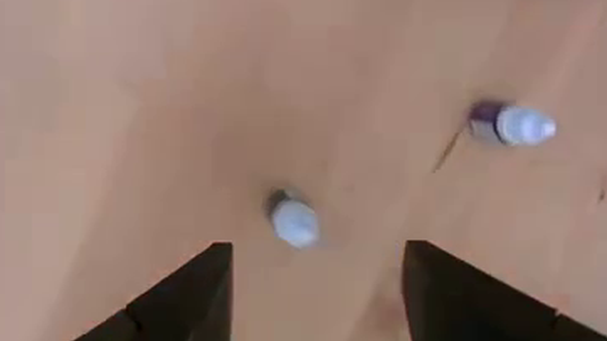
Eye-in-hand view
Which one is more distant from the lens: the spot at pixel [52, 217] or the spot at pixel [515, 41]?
spot at pixel [515, 41]
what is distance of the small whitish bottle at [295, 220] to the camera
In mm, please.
241
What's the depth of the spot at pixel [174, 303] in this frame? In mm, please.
76
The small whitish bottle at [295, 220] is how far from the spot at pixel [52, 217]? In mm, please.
108
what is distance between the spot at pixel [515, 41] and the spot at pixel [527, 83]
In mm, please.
22
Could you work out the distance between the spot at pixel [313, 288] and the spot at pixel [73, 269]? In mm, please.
115
